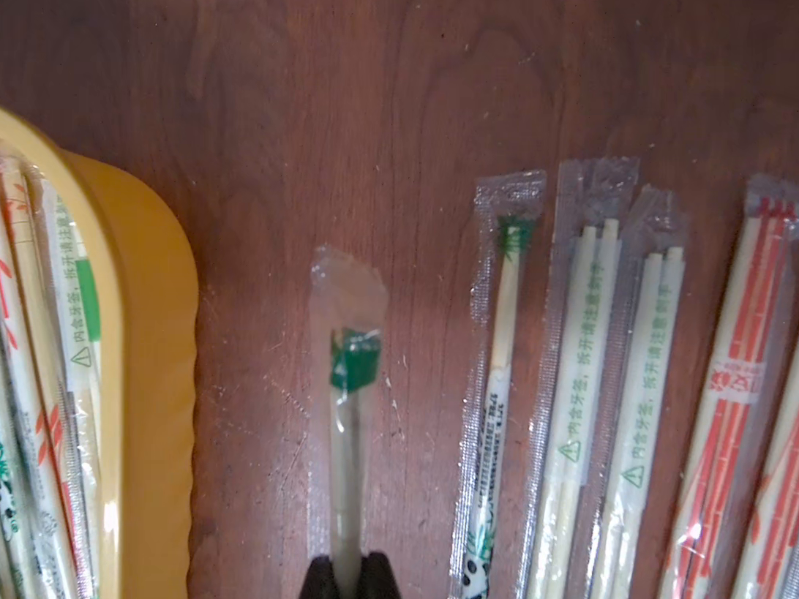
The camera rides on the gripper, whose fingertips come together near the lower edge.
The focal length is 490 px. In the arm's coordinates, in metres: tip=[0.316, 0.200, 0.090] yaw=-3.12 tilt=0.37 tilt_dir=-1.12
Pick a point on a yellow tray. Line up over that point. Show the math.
Yellow tray: at (162, 330)
Spot straight below the gripper: (401, 436)
Error right in the picture ≈ -0.065 m
Error up in the picture ≈ 0.038 m
Picture right, in the arm's axes = (cos(yaw), sin(yaw)) = (cos(-3.12), sin(-3.12)) = (-1.000, -0.022)
Picture up, in the arm's axes = (-sin(yaw), cos(yaw)) = (0.022, -1.000)
Move = error right × picture right + error up × picture up = -0.065 × (-1.000, -0.022) + 0.038 × (0.022, -1.000) = (0.066, -0.037) m
New position = tip + move = (0.316, 0.200) + (0.066, -0.037) = (0.382, 0.163) m
Distance to move = √(0.066² + (-0.037)²) = 0.076 m
Lined up already (within 0.02 m)? 0.076 ≥ 0.02, so no
